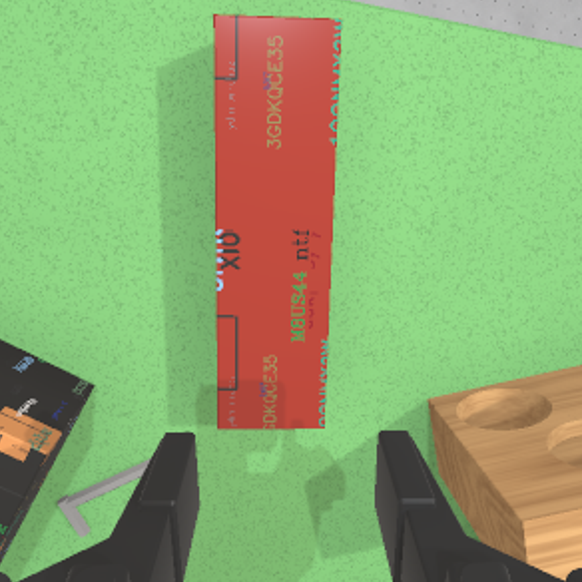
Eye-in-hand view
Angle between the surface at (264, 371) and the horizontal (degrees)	0°
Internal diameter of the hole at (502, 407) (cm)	4.9 cm
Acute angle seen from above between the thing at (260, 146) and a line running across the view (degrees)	89°
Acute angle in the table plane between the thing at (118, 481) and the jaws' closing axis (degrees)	25°
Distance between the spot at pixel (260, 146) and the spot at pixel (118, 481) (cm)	21.0 cm
